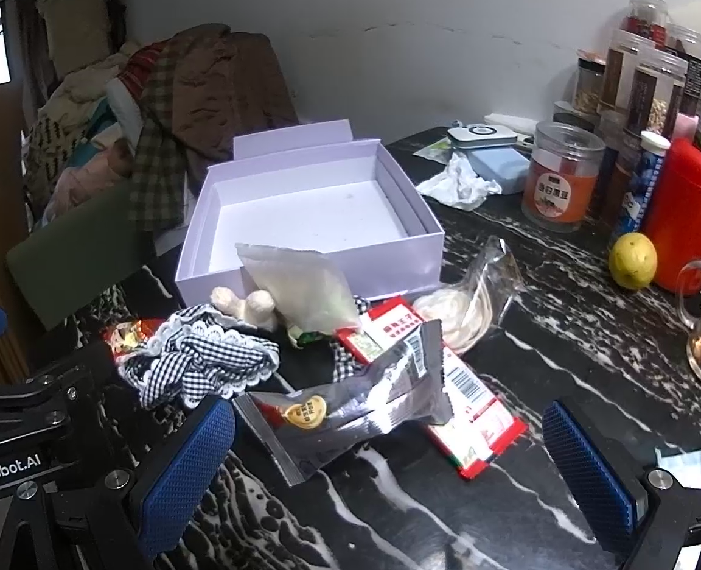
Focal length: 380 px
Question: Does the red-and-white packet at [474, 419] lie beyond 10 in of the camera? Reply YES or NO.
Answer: NO

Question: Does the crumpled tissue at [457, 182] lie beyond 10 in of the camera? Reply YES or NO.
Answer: YES

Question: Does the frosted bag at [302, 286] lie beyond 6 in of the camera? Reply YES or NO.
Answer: YES

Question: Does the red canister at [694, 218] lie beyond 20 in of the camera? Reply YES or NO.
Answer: NO

